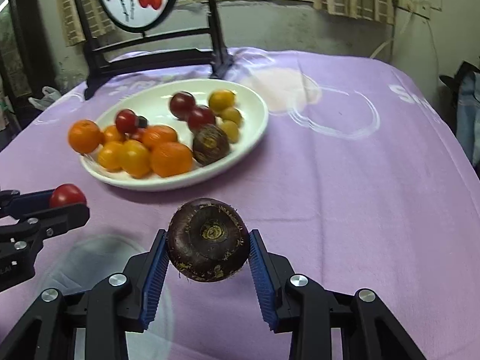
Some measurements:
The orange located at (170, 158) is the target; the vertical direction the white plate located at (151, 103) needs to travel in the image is down.
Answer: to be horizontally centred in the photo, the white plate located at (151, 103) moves right.
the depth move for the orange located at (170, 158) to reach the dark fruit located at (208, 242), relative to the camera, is closer
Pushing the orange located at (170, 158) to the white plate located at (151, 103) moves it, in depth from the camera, farther
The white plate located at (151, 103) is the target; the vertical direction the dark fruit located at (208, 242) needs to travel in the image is up.
